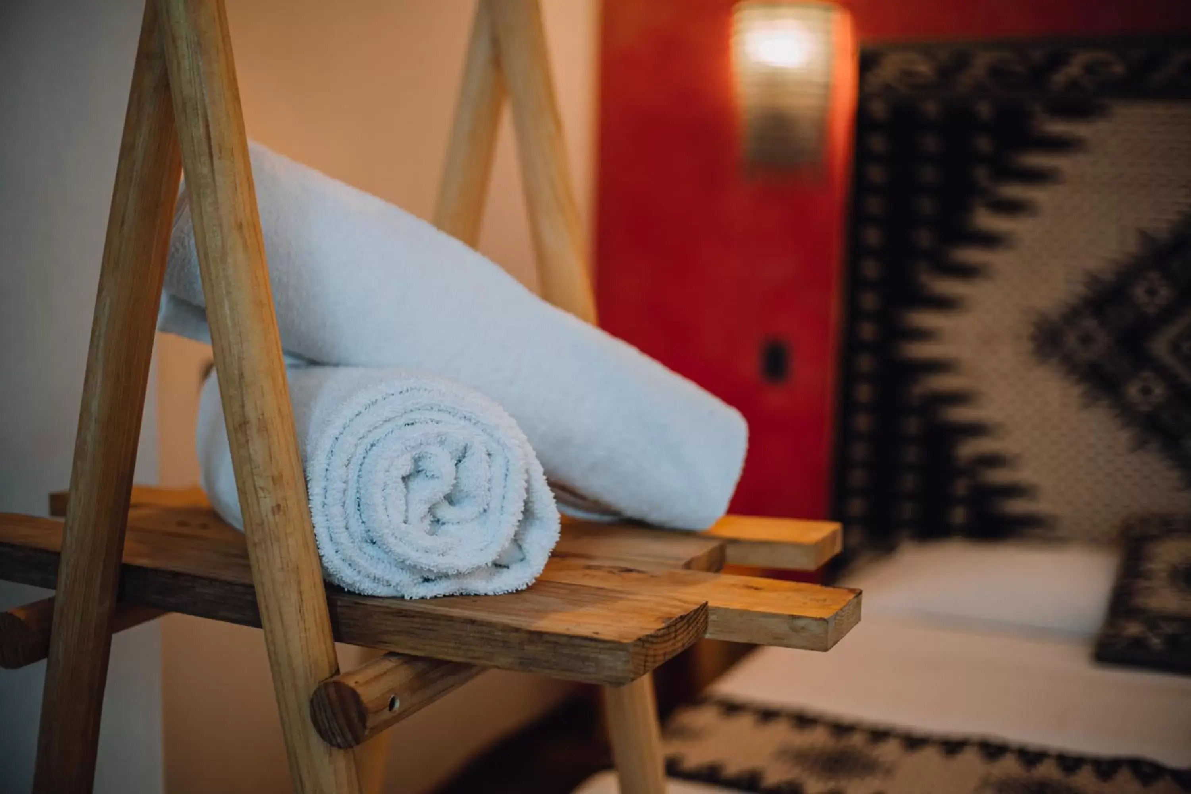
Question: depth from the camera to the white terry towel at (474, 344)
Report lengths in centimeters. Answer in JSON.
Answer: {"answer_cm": 89.8}

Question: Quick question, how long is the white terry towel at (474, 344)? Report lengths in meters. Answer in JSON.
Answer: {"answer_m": 0.340}

